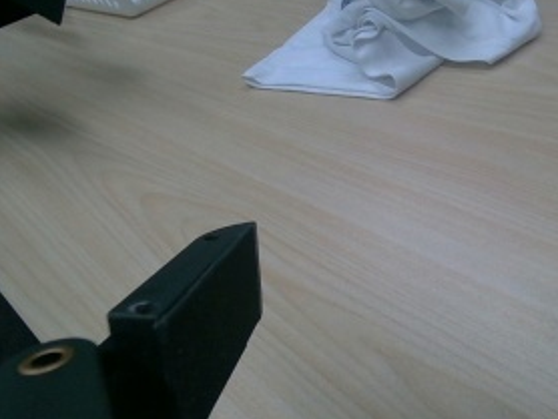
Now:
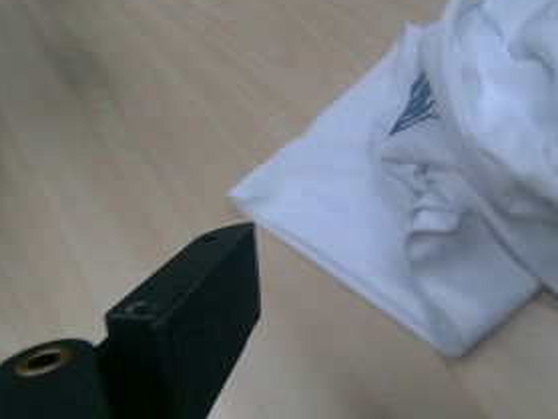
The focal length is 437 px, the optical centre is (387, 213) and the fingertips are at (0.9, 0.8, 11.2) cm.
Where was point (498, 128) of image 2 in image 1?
out of view
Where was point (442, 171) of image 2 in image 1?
[365, 11]
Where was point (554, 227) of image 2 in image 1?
[434, 24]
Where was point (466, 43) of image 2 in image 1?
out of view
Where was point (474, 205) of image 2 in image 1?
[386, 22]
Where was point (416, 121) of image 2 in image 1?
[346, 4]
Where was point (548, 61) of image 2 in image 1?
out of view
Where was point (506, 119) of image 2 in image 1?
out of view
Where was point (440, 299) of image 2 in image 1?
[379, 73]
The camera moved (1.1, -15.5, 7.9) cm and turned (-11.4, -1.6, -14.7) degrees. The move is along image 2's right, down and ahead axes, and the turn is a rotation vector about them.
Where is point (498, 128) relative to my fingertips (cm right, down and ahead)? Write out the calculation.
In image 1: out of view, so can't triangulate
Estimated depth ≈ 14.1 cm
Right of the camera = (x - centre x) * depth / focal length = (498 - 387) * 14.1 / 437 = 3.6 cm
Down from the camera = (y - centre y) * depth / focal length = (128 - 213) * 14.1 / 437 = -2.7 cm
Offset = (right, down, depth) - fingertips = (3.6, -2.7, 14.1) - (0.9, 0.8, 11.2) = (2.7, -3.5, 2.9) cm
Between the fingers? no
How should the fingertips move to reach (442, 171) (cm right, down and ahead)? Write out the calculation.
In image 1: (365, 11)
Lens distortion: small
Corrected for the turn = (365, 11) rotated by (11.4, 1.6, 14.7) degrees = (446, -103)
Parallax in y = -103 - 171 = -274 px
Pixels from centre = -103 - 213 = -316 px
Depth = (focal length * move down - pixels from centre * move ahead) / parallax = (437 * (-15.5) - (-316) * 7.9) / (-274) = (-6773.5 - (-2496.4)) / (-274) = -4277.1 / (-274) = 15.6 cm
Right of the camera = (x - centre x) * depth / focal length = (442 - 387) * 15.6 / 437 = 2.0 cm
Down from the camera = (y - centre y) * depth / focal length = (171 - 213) * 15.6 / 437 = -1.5 cm
Offset = (right, down, depth) - fingertips = (2.0, -1.5, 15.6) - (0.9, 0.8, 11.2) = (1.1, -2.3, 4.4) cm
Between the fingers? no
